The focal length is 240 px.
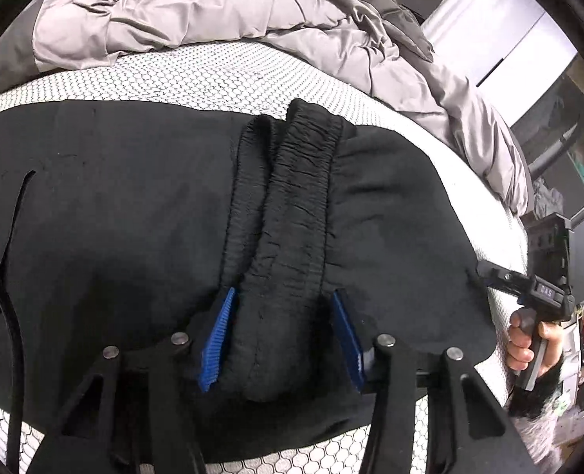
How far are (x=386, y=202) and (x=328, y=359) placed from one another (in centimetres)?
10.8

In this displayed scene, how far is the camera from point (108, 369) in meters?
0.051

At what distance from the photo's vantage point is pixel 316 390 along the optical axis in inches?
4.19

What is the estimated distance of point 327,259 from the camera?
0.437 ft

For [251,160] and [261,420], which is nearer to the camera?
[261,420]

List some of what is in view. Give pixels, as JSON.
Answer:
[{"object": "white mattress cover", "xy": [219, 79]}, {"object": "crumpled grey duvet", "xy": [196, 20]}]

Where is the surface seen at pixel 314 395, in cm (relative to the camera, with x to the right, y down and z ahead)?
(1.3, 8.2, 10.5)

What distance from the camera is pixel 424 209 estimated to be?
0.536ft

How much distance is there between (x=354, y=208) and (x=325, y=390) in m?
0.109

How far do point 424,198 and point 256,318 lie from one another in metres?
0.149

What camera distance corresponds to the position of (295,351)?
11.1 cm

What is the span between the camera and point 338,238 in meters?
0.139

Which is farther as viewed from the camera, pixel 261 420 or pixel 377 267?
pixel 377 267

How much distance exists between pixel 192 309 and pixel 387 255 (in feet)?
0.396

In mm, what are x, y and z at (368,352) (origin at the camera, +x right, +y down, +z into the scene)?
(27, 40, 75)

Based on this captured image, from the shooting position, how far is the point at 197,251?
0.409 feet

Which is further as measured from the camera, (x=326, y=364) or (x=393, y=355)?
(x=326, y=364)

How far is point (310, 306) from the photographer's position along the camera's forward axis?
0.391 ft
